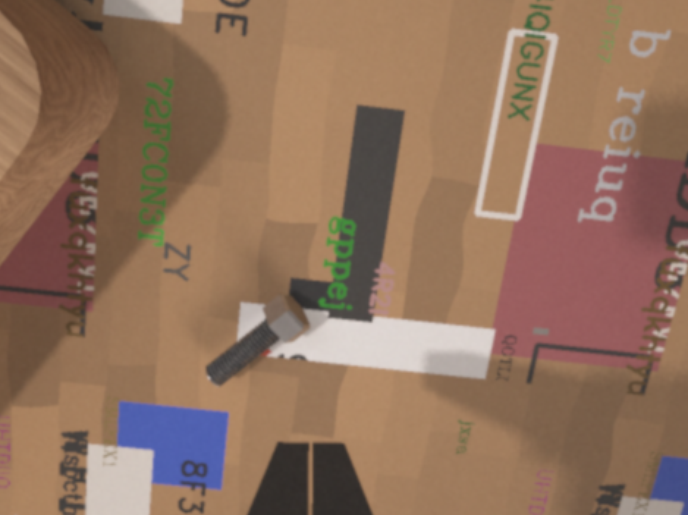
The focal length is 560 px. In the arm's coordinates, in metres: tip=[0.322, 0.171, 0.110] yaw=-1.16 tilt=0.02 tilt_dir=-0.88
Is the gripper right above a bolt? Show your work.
Bolt: pixel (255, 342)
Spot straight below the gripper: (308, 328)
Gap right in the image ≈ -0.017 m
Gap up in the image ≈ 0.000 m
Image right, in the arm's axes = (cos(yaw), sin(yaw)) = (cos(-1.16), sin(-1.16)) = (0.399, -0.917)
Image up, in the arm's axes = (-sin(yaw), cos(yaw)) = (0.917, 0.399)
Move = gap right × image right + gap up × image up = -0.017 × (0.399, -0.917) + 0.000 × (0.917, 0.399) = (-0.007, 0.016) m
New position = tip + move = (0.322, 0.171) + (-0.007, 0.016) = (0.315, 0.187) m
Length of the move = √((-0.007)² + 0.016²) = 0.017 m
Lined up (within 0.02 m)? 0.017 < 0.02, so yes
